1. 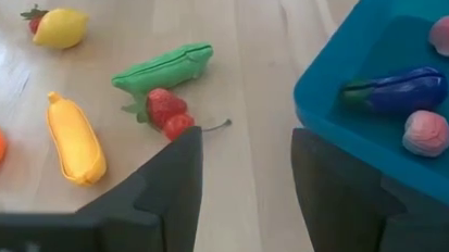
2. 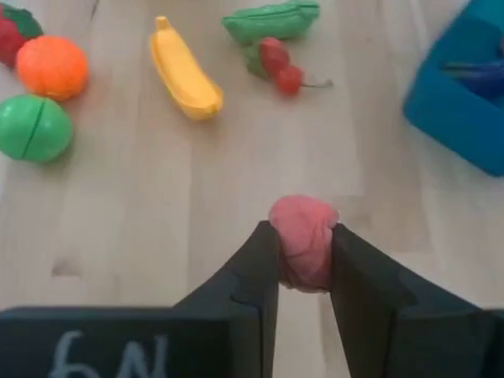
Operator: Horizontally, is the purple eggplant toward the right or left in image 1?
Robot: right
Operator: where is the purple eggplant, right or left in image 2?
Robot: right
